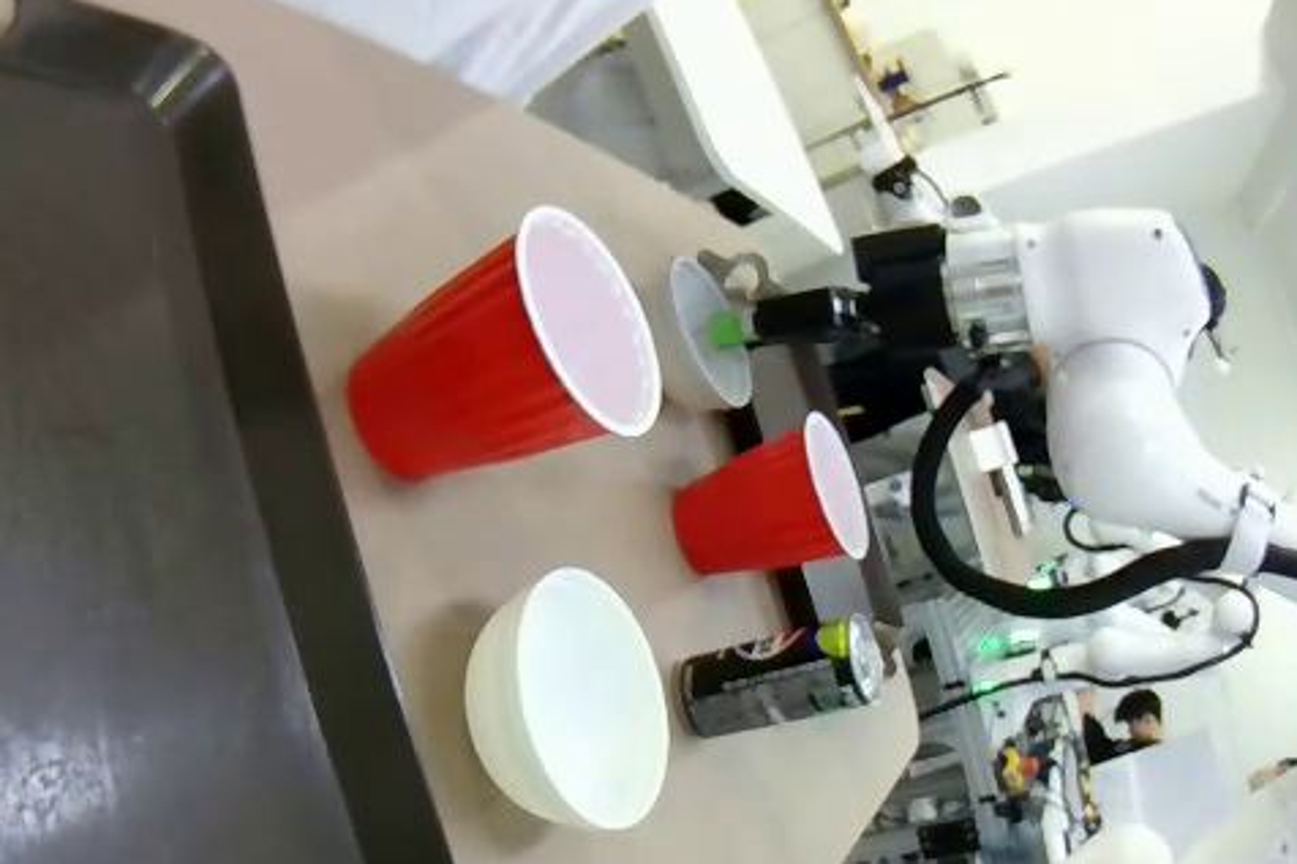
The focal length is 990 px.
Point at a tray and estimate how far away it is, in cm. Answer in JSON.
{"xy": [72, 767], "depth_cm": 26.1}
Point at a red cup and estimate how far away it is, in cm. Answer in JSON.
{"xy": [524, 358], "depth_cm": 34.8}
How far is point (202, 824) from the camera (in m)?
0.297
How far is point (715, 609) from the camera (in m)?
0.641
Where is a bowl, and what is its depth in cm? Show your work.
Location: (568, 704)
Endpoints: (544, 580), (586, 827)
Apparent size = √((586 − 544)² + (827 − 580)²) = 251 px
Real size ≈ 10.3 cm
Distance from the camera = focal length × real size / apparent size = 990 × 10.3 / 251 = 40.6 cm
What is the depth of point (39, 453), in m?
0.275
